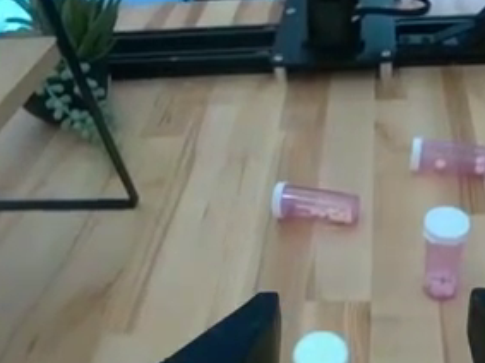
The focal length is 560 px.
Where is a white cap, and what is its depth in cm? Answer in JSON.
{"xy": [323, 348], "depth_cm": 27.1}
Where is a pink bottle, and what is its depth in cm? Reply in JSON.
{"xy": [444, 221], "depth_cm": 32.4}
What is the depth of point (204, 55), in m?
0.591
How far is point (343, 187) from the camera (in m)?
0.446
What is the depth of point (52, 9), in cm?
33.5
